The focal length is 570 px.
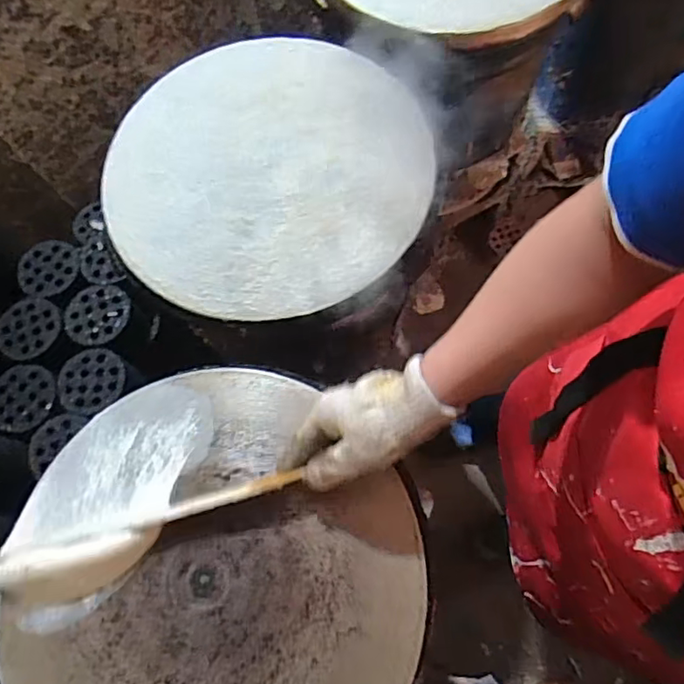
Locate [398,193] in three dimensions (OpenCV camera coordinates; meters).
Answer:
(0.062, -0.166, 0.627)

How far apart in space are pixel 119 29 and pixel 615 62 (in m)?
0.93

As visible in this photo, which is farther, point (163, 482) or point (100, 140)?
point (100, 140)

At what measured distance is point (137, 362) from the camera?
0.98m

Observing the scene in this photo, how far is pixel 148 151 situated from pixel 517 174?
3.305ft

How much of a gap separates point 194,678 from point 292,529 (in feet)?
0.47

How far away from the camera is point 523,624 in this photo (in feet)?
4.13

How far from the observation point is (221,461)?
0.55 meters

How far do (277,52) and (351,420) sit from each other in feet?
1.70

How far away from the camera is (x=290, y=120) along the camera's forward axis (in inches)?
26.75

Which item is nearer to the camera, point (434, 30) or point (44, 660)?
point (44, 660)

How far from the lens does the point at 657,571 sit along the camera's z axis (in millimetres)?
417

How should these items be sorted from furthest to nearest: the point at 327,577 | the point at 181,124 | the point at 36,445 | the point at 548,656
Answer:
the point at 548,656 > the point at 36,445 > the point at 181,124 > the point at 327,577

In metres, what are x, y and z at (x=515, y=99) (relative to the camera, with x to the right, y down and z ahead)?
(0.281, -0.395, 0.905)

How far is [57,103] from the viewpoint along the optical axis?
1.17 metres

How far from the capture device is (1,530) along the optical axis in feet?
2.48

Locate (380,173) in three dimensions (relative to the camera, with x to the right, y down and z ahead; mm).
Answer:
(44, -193, 640)

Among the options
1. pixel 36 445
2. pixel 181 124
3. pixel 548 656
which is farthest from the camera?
pixel 548 656

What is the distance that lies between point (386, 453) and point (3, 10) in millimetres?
1042

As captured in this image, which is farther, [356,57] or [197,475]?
[356,57]

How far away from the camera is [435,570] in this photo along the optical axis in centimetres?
125.2

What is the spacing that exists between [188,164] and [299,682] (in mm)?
544

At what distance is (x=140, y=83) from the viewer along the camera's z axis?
1.21 meters
